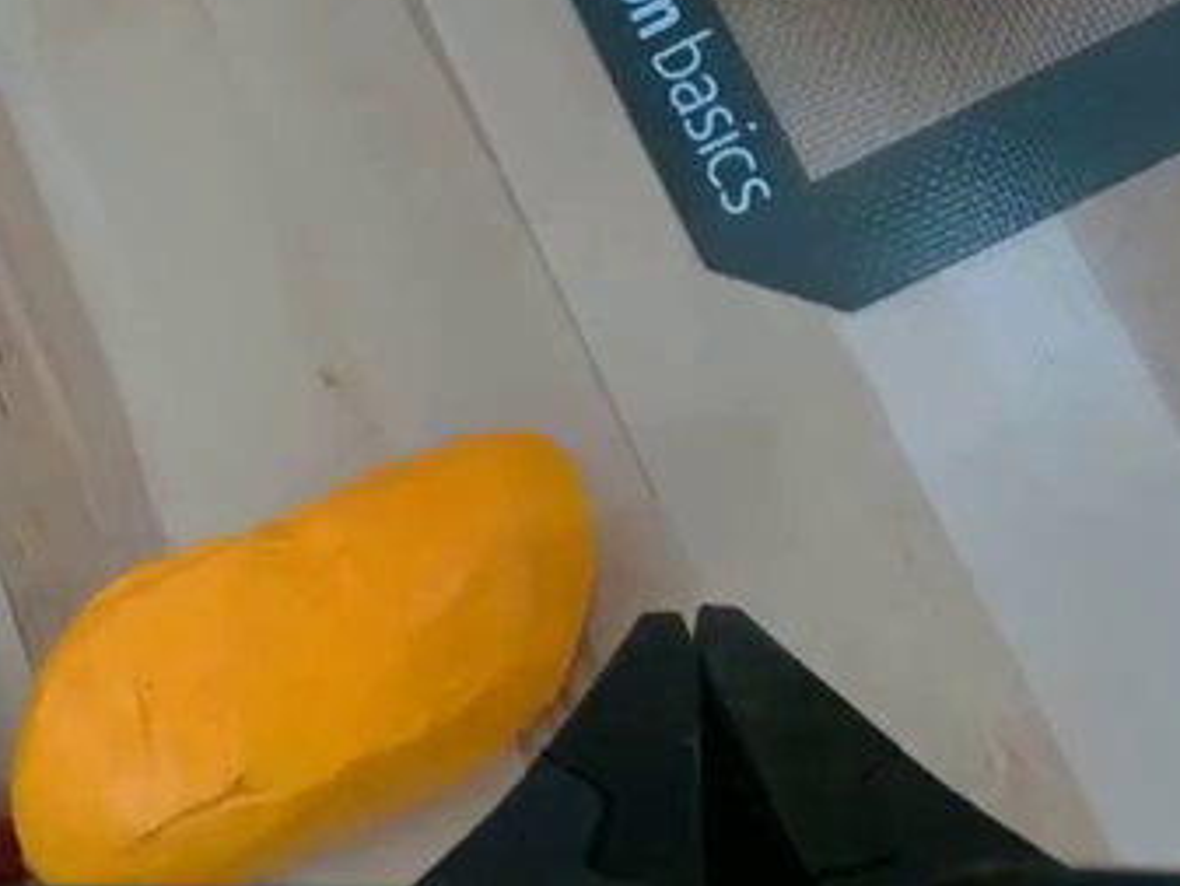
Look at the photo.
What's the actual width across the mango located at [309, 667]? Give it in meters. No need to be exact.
0.05 m.

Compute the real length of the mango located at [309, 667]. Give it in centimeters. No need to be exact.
10 cm.

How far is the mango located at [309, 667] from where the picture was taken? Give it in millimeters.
174 mm.

